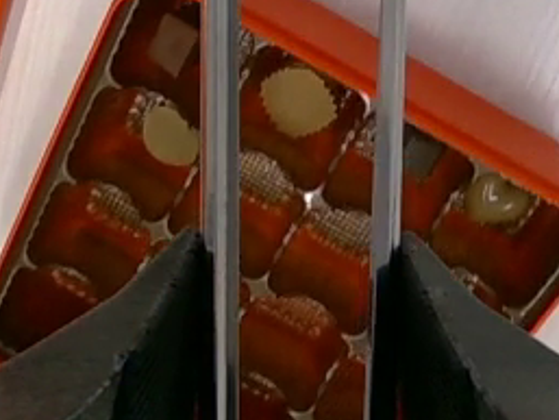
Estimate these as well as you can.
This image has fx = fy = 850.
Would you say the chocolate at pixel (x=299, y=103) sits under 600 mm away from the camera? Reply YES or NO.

YES

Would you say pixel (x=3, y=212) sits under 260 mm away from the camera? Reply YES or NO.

NO

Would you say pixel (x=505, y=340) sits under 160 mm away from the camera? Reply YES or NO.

YES

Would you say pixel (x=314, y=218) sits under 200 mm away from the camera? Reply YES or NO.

NO

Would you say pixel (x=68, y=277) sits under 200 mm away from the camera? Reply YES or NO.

NO

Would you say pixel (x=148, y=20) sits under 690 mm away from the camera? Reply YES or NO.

YES

